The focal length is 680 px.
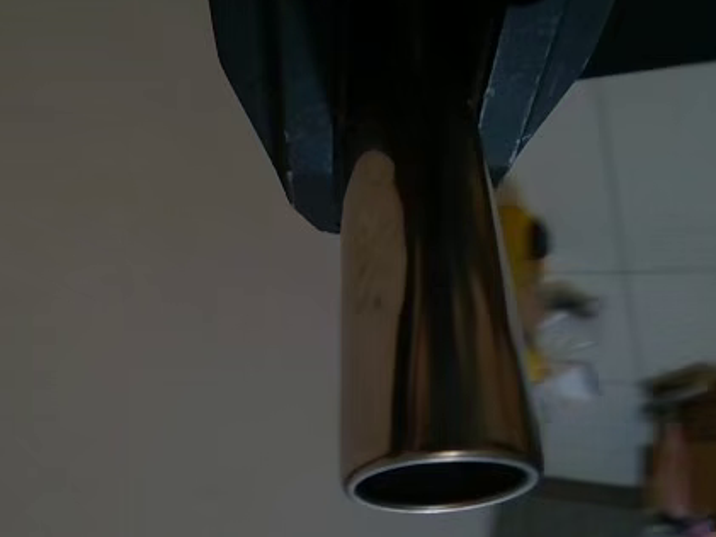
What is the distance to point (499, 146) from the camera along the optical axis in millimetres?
78

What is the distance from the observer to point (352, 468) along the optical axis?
68mm

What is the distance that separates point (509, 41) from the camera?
0.229ft

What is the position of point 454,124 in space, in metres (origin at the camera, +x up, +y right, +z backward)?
(0.015, 0.010, -0.070)

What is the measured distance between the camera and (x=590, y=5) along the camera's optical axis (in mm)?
67

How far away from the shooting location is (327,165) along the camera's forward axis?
0.081 m

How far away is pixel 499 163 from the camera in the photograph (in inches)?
3.15

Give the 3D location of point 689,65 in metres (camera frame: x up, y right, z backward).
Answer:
(0.291, 0.474, -0.989)

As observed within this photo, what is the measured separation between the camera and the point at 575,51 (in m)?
0.069

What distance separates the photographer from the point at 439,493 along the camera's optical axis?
0.247ft

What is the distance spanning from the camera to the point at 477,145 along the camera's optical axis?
7.1 cm
